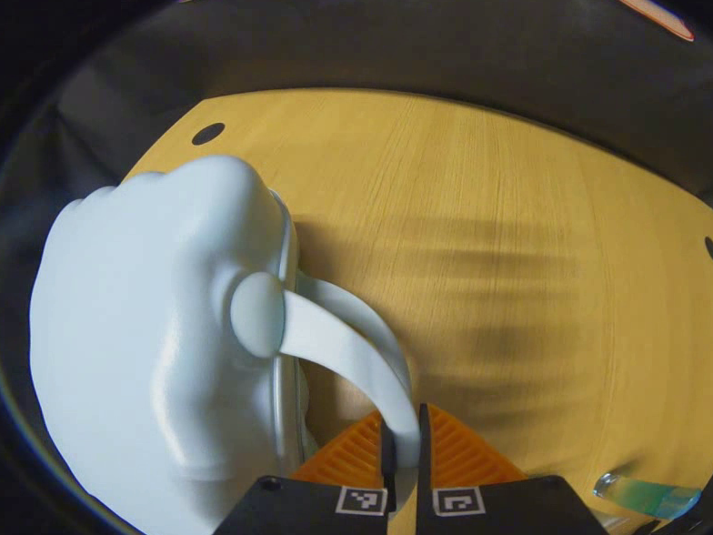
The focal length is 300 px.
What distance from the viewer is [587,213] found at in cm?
25.9

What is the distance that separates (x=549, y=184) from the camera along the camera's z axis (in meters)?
0.278

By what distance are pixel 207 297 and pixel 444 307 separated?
7.42 inches

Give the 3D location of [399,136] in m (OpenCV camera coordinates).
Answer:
(0.045, -0.181, 0.320)

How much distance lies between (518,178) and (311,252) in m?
0.246

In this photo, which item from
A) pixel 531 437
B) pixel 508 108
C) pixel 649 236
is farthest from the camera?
pixel 508 108

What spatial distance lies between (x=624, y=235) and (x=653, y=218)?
3.94 inches

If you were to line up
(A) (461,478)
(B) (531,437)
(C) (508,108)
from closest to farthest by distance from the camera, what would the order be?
(A) (461,478)
(B) (531,437)
(C) (508,108)

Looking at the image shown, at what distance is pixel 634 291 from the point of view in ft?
0.706

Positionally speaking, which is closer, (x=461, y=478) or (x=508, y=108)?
(x=461, y=478)

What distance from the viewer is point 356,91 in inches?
14.54

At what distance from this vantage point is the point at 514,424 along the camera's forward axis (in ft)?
0.607

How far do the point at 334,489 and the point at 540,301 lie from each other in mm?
247

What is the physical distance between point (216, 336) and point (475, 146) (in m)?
0.344

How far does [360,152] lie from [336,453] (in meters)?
0.321

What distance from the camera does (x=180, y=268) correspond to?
99 millimetres

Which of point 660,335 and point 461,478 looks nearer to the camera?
point 461,478

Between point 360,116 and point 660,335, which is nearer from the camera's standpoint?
point 660,335

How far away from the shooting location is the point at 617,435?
156 millimetres

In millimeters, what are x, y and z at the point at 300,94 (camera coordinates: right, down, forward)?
(-104, -312, 382)

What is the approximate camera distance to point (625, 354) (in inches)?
7.49

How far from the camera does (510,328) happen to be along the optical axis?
22.0cm

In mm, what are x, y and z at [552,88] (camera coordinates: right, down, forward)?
(238, -286, 252)
